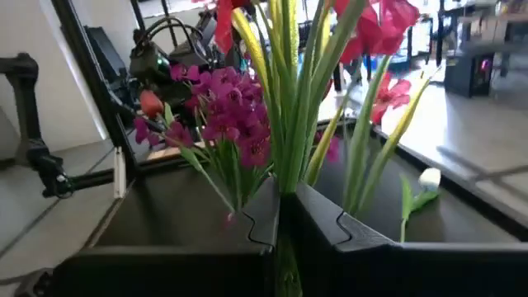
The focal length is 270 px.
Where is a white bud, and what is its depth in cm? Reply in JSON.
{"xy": [430, 177], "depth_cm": 48.6}
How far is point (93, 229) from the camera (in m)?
0.612
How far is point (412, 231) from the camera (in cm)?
44.0
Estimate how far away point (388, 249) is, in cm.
4.0
